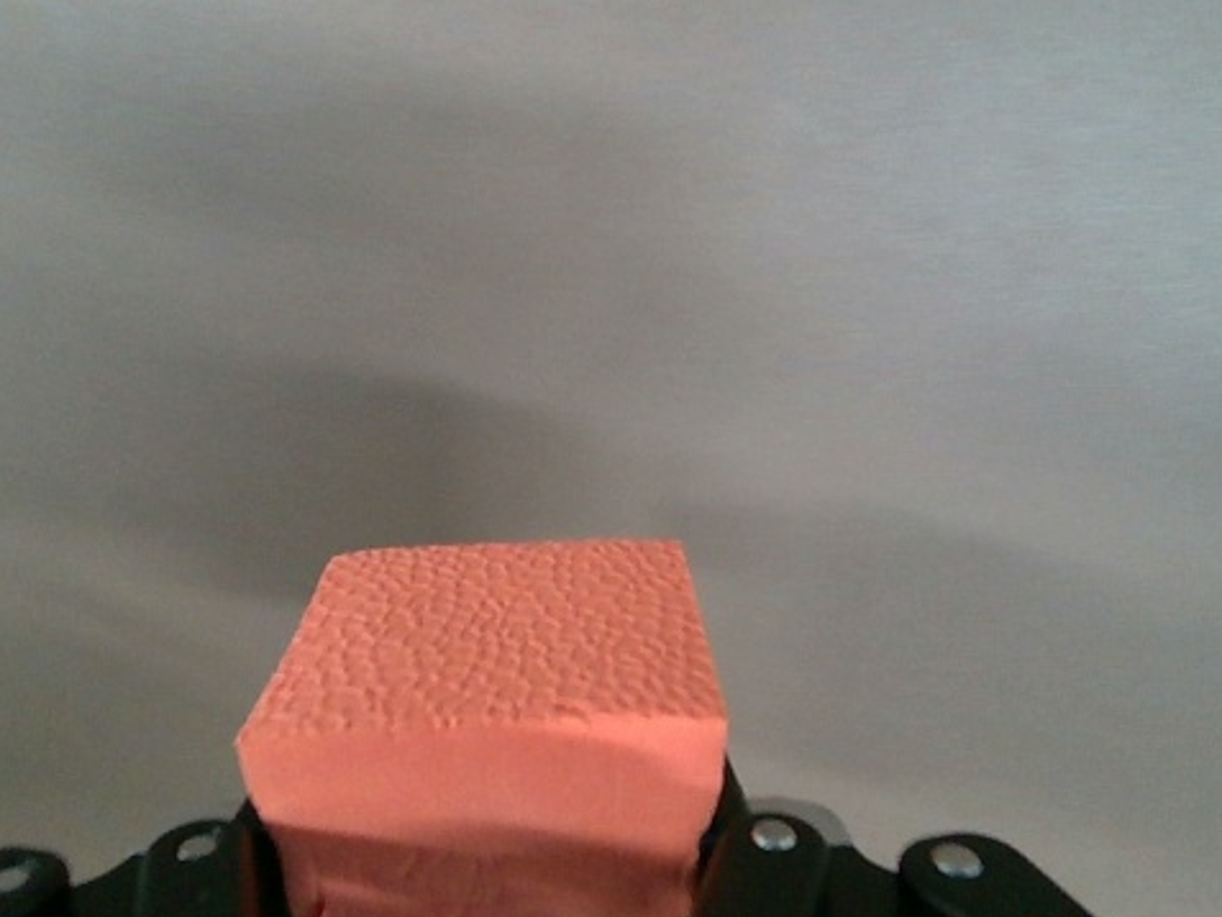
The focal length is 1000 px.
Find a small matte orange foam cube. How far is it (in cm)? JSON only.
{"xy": [485, 736], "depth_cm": 11.9}
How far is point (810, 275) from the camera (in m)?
0.252
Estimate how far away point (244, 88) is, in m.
0.256
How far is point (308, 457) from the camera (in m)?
0.276
